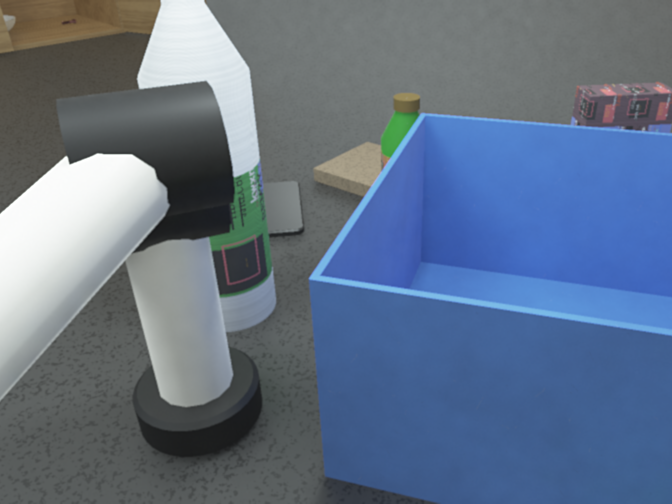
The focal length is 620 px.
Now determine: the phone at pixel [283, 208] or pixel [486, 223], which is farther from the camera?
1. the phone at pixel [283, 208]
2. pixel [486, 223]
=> 1. the phone at pixel [283, 208]
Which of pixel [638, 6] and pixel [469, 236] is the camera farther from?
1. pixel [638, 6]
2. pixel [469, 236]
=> 1. pixel [638, 6]
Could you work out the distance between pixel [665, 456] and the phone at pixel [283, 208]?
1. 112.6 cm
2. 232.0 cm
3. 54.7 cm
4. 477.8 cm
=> 3. 54.7 cm
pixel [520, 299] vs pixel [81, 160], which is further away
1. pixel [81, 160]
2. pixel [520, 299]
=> 2. pixel [520, 299]
